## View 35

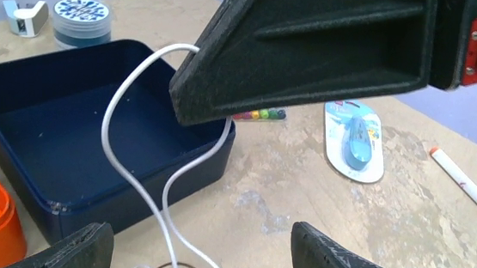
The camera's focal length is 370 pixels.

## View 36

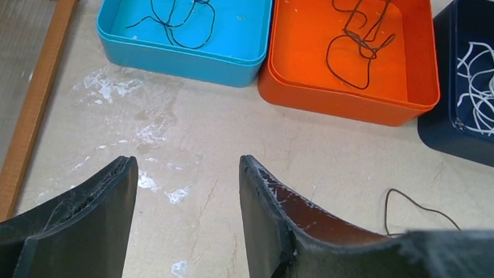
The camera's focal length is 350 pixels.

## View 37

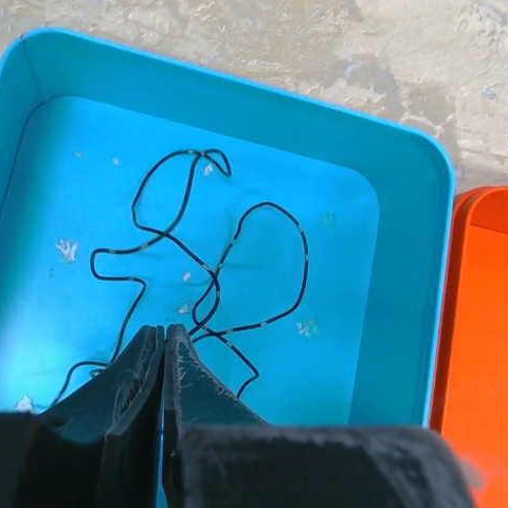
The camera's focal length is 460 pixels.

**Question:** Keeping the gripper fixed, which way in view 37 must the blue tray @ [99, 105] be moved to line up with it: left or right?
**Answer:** right

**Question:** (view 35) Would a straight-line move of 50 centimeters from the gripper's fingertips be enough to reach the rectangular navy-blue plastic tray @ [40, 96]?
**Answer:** yes

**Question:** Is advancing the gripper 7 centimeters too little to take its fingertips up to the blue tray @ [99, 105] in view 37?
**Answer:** yes

